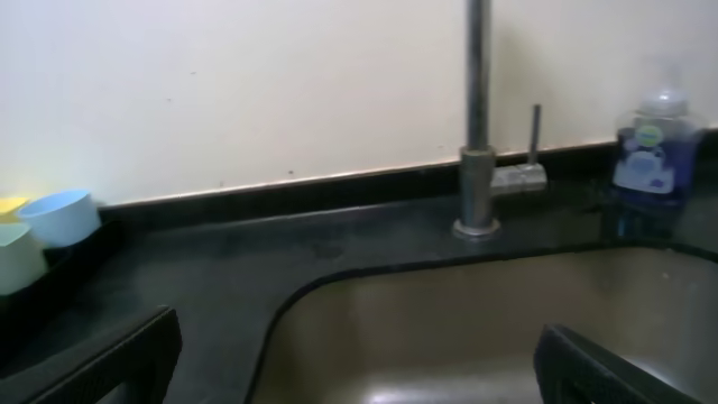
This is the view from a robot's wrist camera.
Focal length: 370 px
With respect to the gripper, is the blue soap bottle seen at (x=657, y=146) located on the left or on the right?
Right
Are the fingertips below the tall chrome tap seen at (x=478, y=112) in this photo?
Yes
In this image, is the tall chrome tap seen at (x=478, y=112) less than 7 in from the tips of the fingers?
No
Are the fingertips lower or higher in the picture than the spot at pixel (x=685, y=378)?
Higher
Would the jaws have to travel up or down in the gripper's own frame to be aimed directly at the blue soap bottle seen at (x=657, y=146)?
Down
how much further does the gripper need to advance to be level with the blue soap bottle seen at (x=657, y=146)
Around 312 mm
